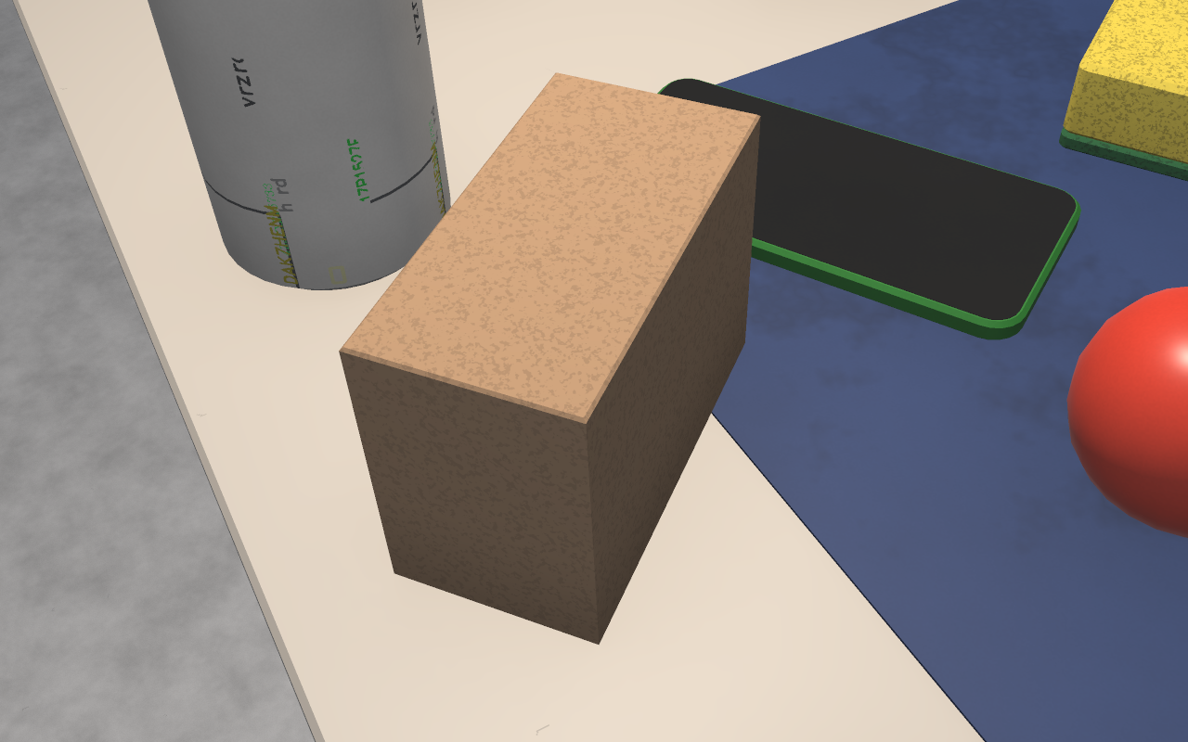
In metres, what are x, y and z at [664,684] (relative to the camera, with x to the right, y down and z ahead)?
(0.017, 0.078, 0.323)

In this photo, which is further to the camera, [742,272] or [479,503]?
[742,272]

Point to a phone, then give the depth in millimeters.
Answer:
(898, 218), 430 millimeters

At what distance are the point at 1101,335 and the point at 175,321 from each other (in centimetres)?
28.0

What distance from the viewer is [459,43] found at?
0.53 m

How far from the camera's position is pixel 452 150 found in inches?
18.89

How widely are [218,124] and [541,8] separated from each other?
0.673 feet

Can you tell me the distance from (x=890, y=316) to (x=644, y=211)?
12.6 centimetres

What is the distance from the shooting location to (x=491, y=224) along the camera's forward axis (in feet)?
1.03

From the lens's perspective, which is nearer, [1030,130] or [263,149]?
[263,149]

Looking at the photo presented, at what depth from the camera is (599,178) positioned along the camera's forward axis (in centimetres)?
32.4

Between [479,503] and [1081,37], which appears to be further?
[1081,37]

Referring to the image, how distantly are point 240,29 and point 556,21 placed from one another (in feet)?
0.69

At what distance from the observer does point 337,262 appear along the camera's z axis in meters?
0.41

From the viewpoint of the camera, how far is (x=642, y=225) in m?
0.31

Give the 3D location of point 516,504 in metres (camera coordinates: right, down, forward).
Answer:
(-0.018, 0.031, 0.300)

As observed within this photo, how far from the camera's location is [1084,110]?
45.2 cm

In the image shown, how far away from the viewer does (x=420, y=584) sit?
34.6 centimetres
